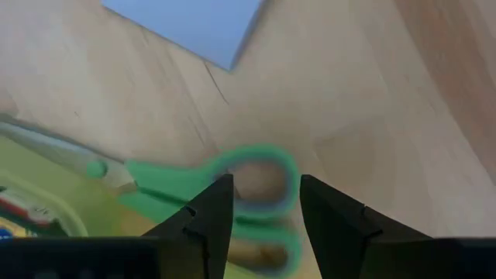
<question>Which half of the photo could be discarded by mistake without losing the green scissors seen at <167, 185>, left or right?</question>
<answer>right</answer>
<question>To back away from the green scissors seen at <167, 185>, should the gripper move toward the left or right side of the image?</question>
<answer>right</answer>
